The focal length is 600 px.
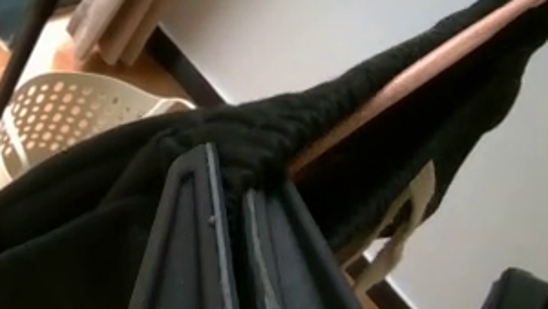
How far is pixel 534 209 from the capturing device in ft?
4.84

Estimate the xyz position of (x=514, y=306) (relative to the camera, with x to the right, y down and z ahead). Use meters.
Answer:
(0.223, 0.144, 0.590)

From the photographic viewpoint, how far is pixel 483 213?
1.54 metres

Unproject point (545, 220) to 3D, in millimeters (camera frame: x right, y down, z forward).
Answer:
(618, 155, 1472)

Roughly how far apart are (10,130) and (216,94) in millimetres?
748

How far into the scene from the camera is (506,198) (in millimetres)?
1499

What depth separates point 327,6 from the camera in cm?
147.0

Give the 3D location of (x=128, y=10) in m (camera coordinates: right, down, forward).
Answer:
(-0.396, -0.392, 1.597)

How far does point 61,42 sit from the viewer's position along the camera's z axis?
1.68 metres

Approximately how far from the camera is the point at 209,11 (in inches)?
64.06

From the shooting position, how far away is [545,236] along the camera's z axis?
148.4 cm

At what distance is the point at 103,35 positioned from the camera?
5.495 feet

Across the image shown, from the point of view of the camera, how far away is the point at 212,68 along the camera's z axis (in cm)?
166.9
